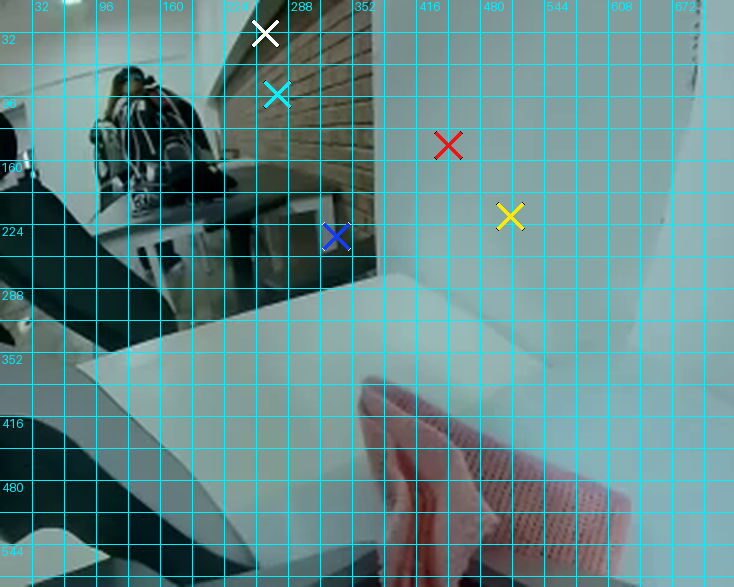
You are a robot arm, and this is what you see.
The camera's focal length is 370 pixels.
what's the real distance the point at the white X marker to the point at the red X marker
Estimated: 73 inches.
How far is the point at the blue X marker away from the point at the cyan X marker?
~35 inches
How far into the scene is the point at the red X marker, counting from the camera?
It's 14 inches away.
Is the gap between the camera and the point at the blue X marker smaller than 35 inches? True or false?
False.
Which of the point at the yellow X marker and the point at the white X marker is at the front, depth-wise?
The closer one is the point at the yellow X marker.
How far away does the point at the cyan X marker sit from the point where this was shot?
Around 66 inches.
